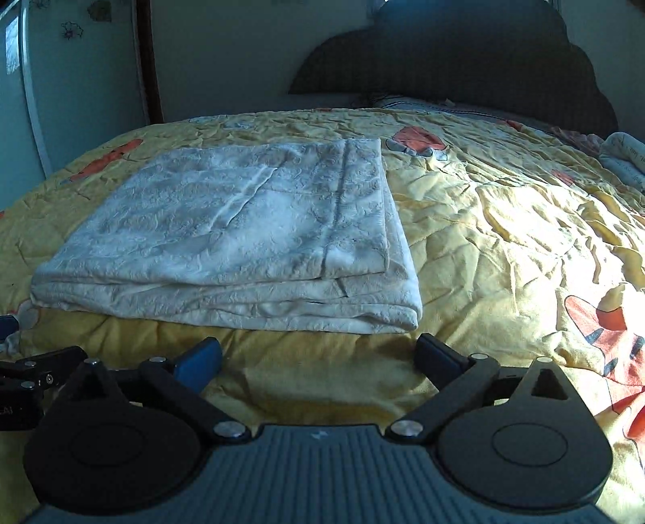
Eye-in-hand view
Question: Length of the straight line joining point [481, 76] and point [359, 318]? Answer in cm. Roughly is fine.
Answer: roughly 158 cm

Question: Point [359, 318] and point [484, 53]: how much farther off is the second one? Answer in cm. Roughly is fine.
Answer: It's 87 cm deeper.

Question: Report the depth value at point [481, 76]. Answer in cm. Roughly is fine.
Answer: It's 111 cm away.

